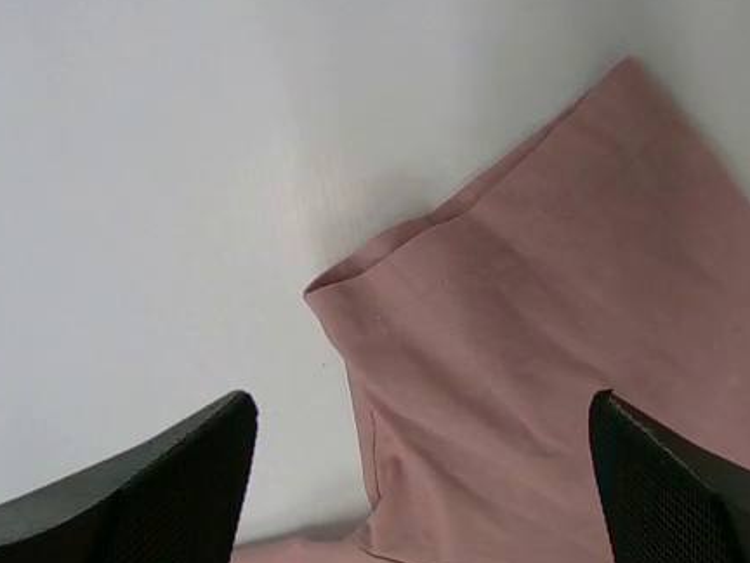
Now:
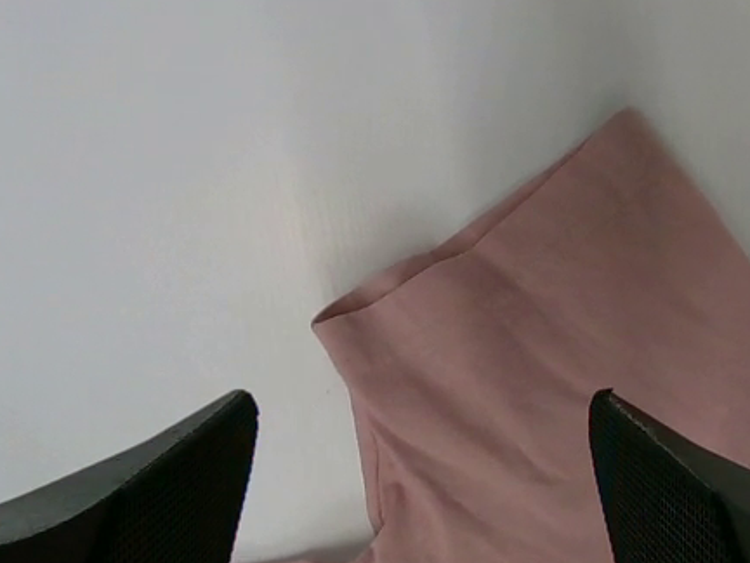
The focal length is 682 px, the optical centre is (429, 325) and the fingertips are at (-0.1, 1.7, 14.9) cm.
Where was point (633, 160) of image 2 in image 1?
[637, 113]
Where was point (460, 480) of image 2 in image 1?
[459, 454]
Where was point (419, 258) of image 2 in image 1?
[413, 222]
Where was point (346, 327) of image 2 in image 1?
[339, 296]
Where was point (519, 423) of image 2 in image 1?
[519, 393]
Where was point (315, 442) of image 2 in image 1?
[310, 416]
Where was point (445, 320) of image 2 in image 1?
[440, 288]
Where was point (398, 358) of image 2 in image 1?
[393, 328]
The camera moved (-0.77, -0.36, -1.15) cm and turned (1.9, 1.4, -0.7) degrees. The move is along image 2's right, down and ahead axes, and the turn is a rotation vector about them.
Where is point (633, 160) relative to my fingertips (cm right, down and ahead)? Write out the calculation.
Same point in image 1: (637, 113)
Lens distortion: small
Corrected for the turn = (637, 113) rotated by (-1.9, -1.4, 0.7) degrees = (619, 141)
Disparity in y = 141 − 160 = -19 px
Pixels from centre = 141 − 325 = -184 px
Depth = (focal length × move down − pixels from centre × move ahead) / disparity = (682 × (-0.36) − (-184) × (-1.15)) / (-19) = (-245.52 − 211.6) / (-19) = -457.12 / (-19) = 24.1 cm
Right of the camera = (x − centre x) × depth / focal length = (633 − 429) × 24.1 / 682 = 7.2 cm
Down from the camera = (y − centre y) × depth / focal length = (160 − 325) × 24.1 / 682 = -5.8 cm
Offset = (right, down, depth) − fingertips = (7.2, -5.8, 24.1) − (-0.1, 1.7, 14.9) = (7.3, -7.5, 9.2) cm
Between the fingers? no
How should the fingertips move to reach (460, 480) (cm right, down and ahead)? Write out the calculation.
Same point in image 1: (459, 454)
Lens distortion: small
Corrected for the turn = (459, 454) rotated by (-1.9, -1.4, 0.7) degrees = (441, 478)
Disparity in x = 441 − 460 = -19 px
Pixels from centre = 441 − 429 = 12 px
Depth = (focal length × move right − pixels from centre × move ahead) / disparity = (682 × (-0.77) − 12 × (-1.15)) / (-19) = (-525.14 − (-13.8)) / (-19) = -511.34 / (-19) = 26.9 cm
Right of the camera = (x − centre x) × depth / focal length = (460 − 429) × 26.9 / 682 = 1.2 cm
Down from the camera = (y − centre y) × depth / focal length = (480 − 325) × 26.9 / 682 = 6.1 cm
Offset = (right, down, depth) − fingertips = (1.2, 6.1, 26.9) − (-0.1, 1.7, 14.9) = (1.3, 4.4, 12.0) cm
Between the fingers? no
